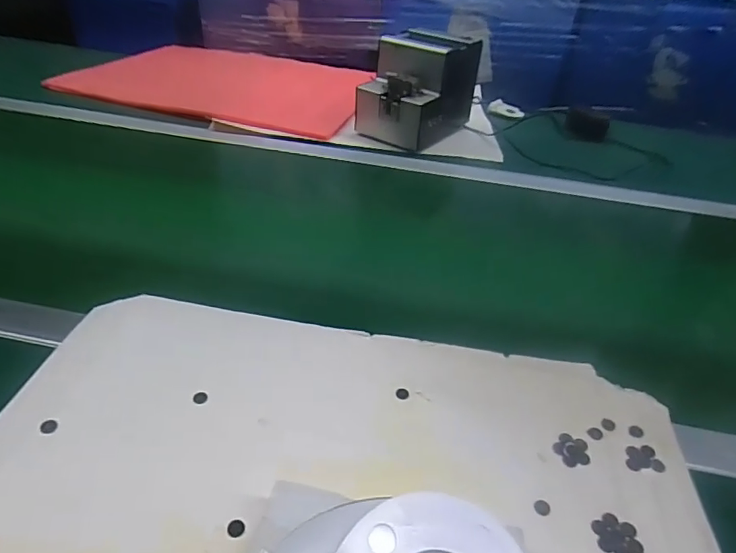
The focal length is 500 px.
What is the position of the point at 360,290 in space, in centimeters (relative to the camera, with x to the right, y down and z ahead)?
(-1.9, 3.7, 133.7)

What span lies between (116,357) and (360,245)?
93.9 cm

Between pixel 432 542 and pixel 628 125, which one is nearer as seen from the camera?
pixel 432 542

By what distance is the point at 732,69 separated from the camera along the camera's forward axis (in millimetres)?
1048

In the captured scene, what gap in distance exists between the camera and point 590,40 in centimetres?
104.3

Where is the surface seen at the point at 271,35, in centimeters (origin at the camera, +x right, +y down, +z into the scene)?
(-21.5, -54.0, 111.9)

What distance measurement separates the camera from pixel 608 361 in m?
1.70

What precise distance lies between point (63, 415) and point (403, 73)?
0.65 metres

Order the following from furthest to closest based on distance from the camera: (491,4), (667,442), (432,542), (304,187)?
1. (304,187)
2. (491,4)
3. (667,442)
4. (432,542)

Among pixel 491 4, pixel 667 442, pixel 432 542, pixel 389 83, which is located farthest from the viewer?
pixel 491 4

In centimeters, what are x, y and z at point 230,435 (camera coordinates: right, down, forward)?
(-10.5, 12.2, 38.1)

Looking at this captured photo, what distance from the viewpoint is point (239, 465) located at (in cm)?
36.5

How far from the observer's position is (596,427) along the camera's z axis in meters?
0.39

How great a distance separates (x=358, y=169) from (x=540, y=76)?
466 mm

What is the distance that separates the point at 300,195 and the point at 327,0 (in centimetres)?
45.3

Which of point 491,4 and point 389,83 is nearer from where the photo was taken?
point 389,83

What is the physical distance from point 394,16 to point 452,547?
1.12m

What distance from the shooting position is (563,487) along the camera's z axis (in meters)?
0.35

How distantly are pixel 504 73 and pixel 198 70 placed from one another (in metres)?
0.67

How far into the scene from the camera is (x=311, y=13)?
109.4 centimetres

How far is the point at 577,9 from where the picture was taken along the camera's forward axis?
3.312 feet

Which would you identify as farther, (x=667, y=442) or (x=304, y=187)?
(x=304, y=187)

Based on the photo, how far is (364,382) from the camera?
1.348 feet
